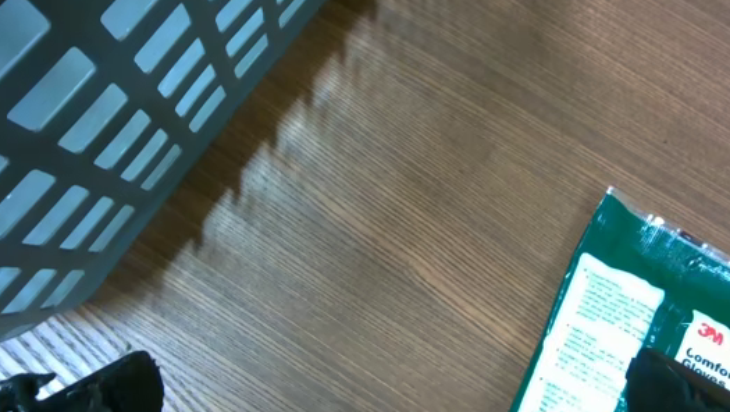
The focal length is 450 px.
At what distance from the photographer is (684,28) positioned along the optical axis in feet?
1.01

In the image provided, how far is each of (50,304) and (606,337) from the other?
0.29 meters

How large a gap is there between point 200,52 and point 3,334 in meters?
0.15

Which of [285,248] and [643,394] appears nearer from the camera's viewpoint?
[643,394]

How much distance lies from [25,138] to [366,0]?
229 mm

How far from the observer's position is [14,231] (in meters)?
0.17

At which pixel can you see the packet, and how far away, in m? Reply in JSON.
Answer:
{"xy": [619, 341], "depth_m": 0.245}

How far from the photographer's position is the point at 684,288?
25.4 centimetres

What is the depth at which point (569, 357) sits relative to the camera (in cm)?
24.3

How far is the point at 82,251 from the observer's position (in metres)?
0.22

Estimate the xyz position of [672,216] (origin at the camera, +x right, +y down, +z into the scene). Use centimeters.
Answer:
(19.9, 0.7, 27.6)

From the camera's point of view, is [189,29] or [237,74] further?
[237,74]

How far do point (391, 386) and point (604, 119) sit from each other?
0.722 ft

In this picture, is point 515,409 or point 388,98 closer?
point 515,409

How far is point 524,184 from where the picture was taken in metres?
0.28

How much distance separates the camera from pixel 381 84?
0.30 m

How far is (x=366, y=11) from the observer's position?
31.1 cm

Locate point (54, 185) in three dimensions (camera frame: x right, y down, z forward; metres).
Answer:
(-0.115, -0.007, 0.176)
